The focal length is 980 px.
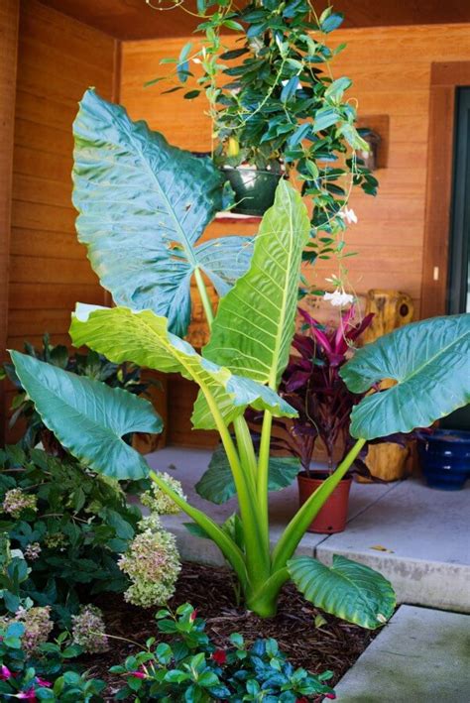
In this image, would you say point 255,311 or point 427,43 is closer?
point 255,311

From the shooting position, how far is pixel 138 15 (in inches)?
193

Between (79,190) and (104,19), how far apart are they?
208cm

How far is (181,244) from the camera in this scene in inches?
131

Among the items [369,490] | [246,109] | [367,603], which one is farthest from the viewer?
[369,490]

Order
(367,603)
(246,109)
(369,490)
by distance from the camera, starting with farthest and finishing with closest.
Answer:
(369,490) > (246,109) > (367,603)

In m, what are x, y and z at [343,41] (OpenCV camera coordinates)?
(0.56, -1.60, 5.04)

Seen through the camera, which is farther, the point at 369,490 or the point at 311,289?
the point at 369,490

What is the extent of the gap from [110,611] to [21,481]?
53 centimetres

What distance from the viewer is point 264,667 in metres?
2.19

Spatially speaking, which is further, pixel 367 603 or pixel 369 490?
pixel 369 490

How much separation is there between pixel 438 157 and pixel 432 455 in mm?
1484

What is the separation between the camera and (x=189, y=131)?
538 cm

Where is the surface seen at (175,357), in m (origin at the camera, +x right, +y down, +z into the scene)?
(-0.17, 0.02, 2.71)

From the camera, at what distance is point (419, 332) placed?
118 inches

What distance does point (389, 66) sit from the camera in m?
4.94

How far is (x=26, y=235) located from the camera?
477 cm

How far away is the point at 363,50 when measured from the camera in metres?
4.98

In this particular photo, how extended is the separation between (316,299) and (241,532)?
2160 millimetres

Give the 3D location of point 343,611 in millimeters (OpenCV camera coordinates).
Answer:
(282, 676, 2547)

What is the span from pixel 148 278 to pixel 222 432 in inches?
26.3

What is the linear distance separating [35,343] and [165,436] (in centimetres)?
103

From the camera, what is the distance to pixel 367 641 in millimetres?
3033
